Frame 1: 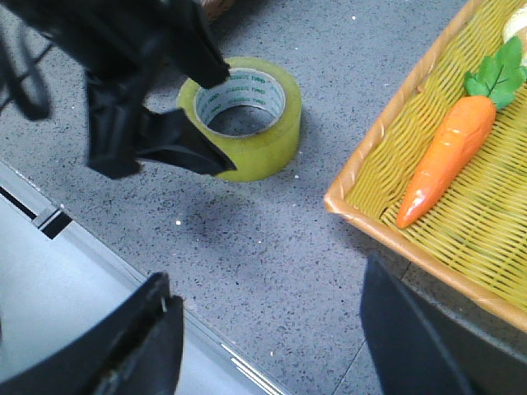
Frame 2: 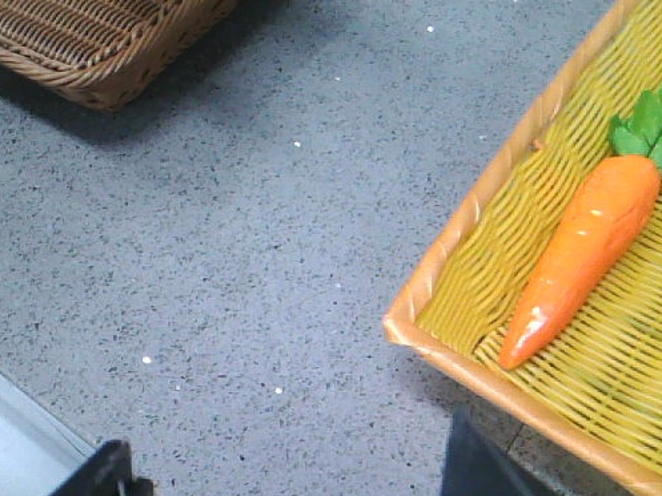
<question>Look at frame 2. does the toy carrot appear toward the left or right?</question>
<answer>Right</answer>
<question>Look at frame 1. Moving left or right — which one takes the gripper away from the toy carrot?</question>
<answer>Left</answer>
